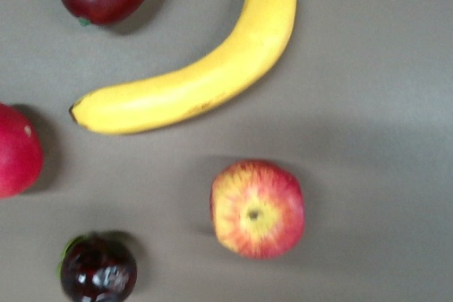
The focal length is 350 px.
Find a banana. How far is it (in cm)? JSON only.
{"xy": [158, 101], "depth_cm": 24.3}
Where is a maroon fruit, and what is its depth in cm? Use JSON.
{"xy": [98, 267], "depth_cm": 26.4}
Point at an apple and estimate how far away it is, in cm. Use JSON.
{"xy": [257, 204], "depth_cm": 23.3}
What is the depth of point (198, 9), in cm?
26.2
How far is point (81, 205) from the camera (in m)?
0.30
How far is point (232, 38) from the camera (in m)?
0.23
